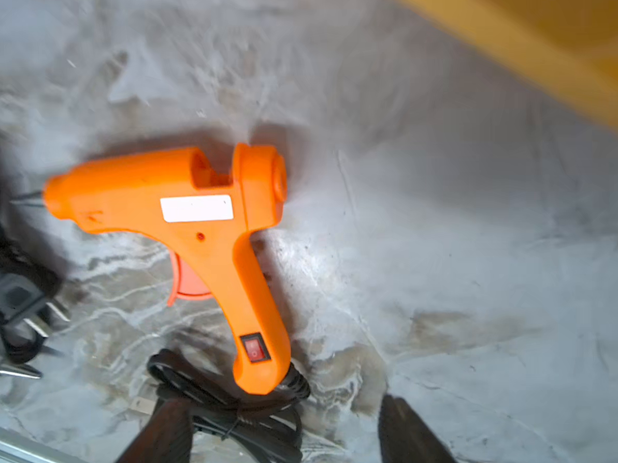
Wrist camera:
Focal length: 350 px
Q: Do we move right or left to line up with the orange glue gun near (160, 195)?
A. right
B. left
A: B
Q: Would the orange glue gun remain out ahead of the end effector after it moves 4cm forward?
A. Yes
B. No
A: A
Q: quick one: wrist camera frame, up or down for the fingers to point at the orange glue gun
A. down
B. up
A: B
